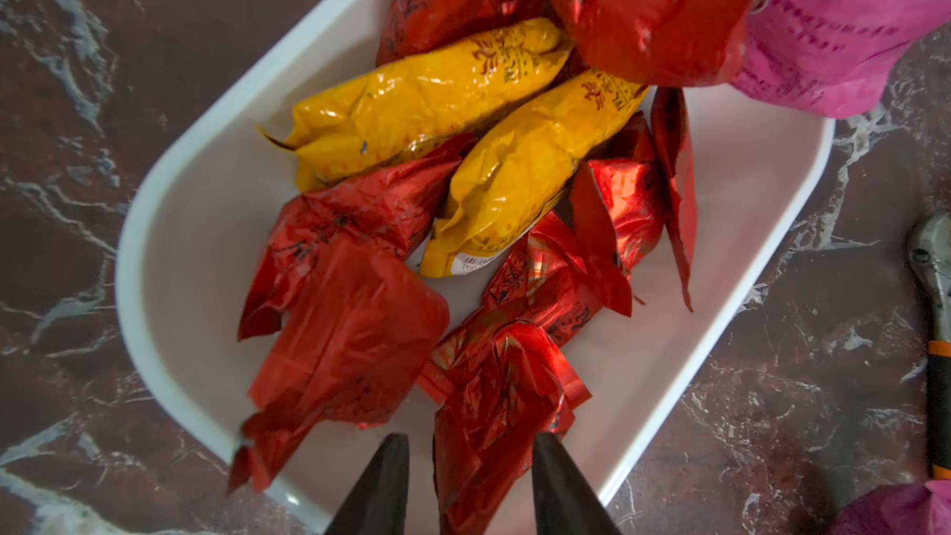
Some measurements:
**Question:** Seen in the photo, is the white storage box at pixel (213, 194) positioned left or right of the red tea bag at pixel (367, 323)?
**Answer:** Left.

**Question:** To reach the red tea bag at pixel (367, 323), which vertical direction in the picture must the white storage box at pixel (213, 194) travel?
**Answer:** Down.

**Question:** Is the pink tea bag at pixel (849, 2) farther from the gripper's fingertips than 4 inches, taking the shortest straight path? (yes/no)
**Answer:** Yes.

